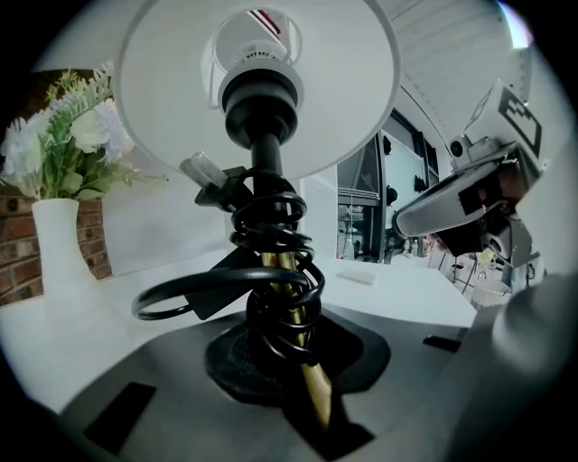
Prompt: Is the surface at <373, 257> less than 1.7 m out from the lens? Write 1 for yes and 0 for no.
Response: 1

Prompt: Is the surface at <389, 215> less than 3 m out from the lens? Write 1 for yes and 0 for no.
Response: 1

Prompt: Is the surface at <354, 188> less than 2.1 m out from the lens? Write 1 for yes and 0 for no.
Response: 1

